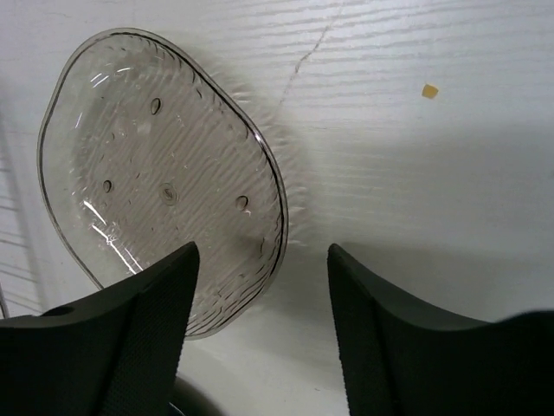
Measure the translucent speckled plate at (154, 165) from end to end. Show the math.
Actual size ~ 16.7 cm
Edges: (58, 83), (261, 292)
Size in pixels = sqrt((261 - 58)**2 + (292 - 83)**2) = 291 px
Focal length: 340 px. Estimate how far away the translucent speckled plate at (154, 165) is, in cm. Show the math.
Distance from the camera = focal length * actual size / size in pixels = 340 * 16.7 / 291 = 19.5 cm
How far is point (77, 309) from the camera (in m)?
0.075
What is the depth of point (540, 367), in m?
0.034
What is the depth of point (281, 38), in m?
0.137
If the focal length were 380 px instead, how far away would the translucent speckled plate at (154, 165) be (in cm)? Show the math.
Distance from the camera = focal length * actual size / size in pixels = 380 * 16.7 / 291 = 21.8 cm
